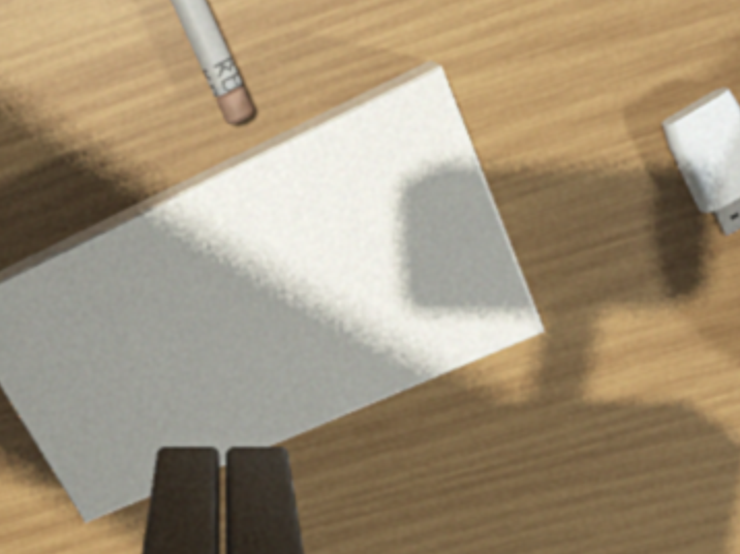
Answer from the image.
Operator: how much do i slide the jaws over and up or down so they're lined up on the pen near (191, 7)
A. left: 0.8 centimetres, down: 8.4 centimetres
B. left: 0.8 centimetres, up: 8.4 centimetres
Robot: B.
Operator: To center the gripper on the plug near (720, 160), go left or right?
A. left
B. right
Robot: B.
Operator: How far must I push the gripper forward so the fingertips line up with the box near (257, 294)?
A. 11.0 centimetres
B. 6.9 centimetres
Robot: A.
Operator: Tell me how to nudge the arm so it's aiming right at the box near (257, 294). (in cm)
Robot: right: 1.0 centimetres, up: 0.9 centimetres
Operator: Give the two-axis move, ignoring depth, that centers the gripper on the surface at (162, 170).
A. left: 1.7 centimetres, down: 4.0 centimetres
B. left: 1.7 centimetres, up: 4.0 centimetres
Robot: B.
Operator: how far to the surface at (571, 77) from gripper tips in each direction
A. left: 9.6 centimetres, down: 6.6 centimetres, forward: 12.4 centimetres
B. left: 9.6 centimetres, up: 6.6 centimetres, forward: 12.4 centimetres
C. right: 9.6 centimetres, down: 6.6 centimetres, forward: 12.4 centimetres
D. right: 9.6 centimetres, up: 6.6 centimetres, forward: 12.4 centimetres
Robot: D.
